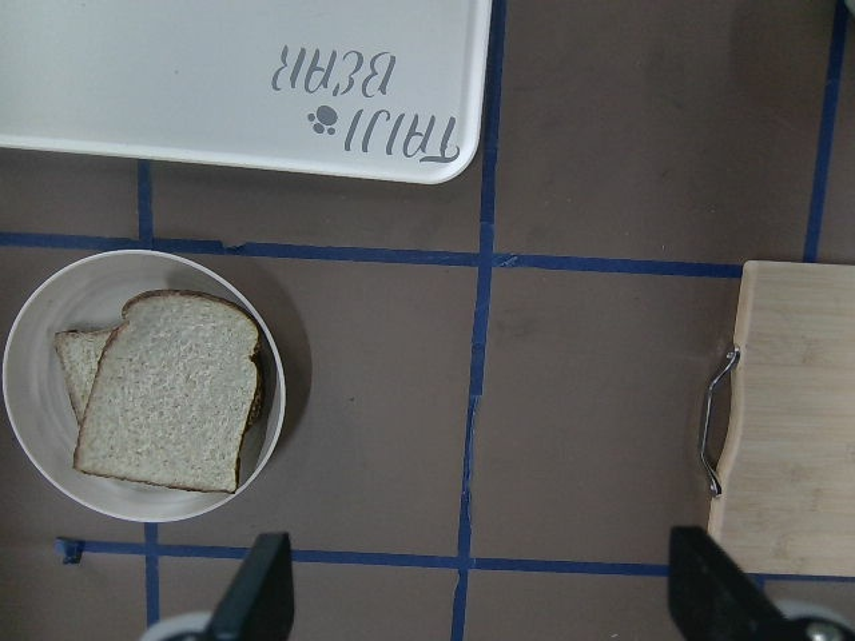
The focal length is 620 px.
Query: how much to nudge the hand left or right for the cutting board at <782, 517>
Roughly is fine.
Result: 25 centimeters right
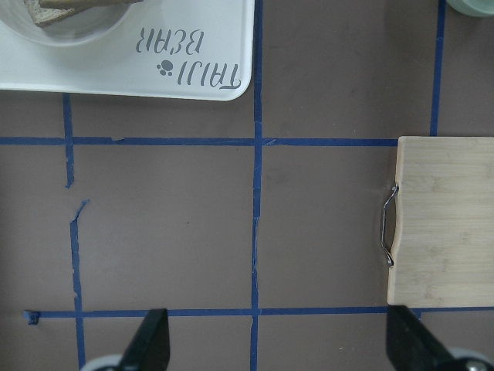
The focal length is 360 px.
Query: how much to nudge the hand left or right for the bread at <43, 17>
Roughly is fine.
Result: 25 centimeters left
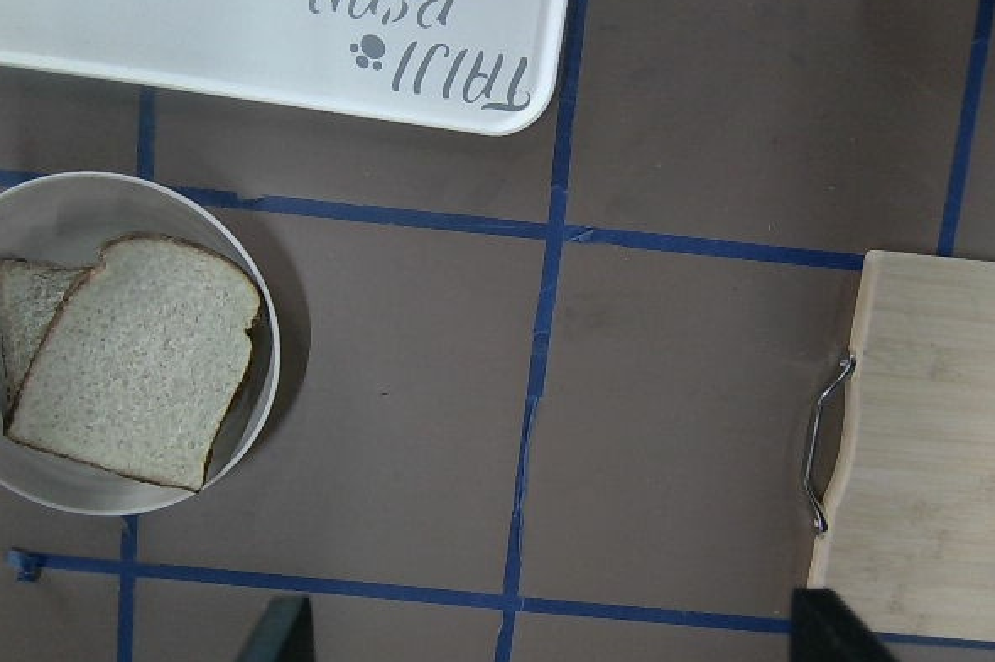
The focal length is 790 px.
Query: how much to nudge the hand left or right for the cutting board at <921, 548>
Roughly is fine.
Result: 25 centimeters right
